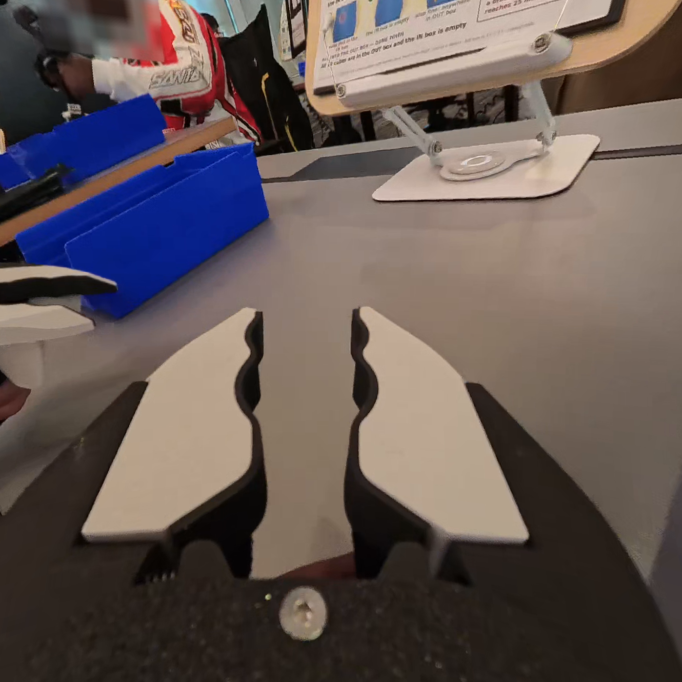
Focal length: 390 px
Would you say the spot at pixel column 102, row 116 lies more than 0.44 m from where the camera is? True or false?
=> True
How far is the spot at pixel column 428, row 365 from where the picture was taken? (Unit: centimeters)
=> 10.1 cm
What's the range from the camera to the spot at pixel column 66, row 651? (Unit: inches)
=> 1.7 in
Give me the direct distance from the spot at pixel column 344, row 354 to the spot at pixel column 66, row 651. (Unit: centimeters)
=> 25.4 cm
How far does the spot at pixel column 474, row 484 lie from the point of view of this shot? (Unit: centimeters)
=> 7.2 cm
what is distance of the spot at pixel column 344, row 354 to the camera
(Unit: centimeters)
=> 29.4 cm
